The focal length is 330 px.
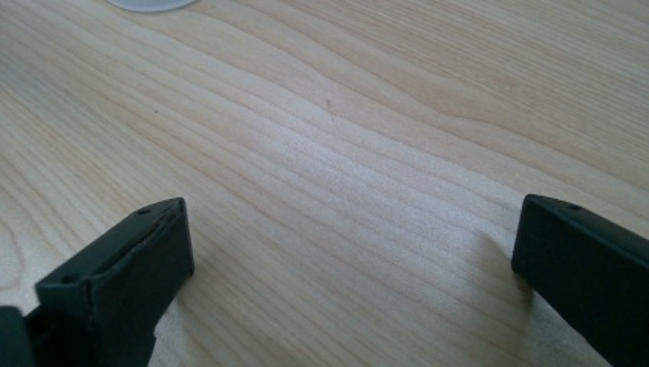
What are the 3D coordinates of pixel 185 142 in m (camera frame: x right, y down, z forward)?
(-0.049, -0.015, 0.118)

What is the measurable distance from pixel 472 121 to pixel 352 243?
0.07m

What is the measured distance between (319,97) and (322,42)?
30mm

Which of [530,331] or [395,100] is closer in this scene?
[530,331]

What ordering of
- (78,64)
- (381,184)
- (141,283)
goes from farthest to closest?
(78,64), (381,184), (141,283)

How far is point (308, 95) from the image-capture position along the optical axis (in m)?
0.13

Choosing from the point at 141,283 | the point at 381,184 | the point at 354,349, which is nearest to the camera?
the point at 141,283

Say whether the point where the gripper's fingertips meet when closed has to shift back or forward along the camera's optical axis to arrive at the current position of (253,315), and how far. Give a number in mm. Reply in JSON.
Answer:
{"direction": "back", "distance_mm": 19}

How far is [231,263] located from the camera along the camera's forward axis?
0.10 m

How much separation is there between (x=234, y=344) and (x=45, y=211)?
76mm

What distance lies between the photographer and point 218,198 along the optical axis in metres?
0.11

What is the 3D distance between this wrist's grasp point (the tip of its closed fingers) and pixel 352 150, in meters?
0.02

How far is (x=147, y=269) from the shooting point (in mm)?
64

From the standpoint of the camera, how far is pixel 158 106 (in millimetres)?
125

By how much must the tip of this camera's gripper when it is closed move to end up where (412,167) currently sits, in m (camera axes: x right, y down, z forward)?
(0.022, -0.014, 0.002)

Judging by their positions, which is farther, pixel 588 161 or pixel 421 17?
pixel 421 17

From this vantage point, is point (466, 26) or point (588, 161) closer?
point (588, 161)

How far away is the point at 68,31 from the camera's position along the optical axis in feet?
0.47

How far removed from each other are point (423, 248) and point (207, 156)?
0.08m

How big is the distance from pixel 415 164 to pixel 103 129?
0.11 meters

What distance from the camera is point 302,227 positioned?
10.4cm

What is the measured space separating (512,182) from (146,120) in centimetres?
13.2

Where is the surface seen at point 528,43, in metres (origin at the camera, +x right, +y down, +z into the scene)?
(0.088, -0.060, 0.141)

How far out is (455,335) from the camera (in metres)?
0.09

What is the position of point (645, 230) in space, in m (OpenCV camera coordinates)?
(0.102, 0.014, 0.104)

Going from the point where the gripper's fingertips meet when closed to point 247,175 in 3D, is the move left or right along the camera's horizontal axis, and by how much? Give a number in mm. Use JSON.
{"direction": "left", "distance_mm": 35}

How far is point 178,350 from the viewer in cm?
8.9
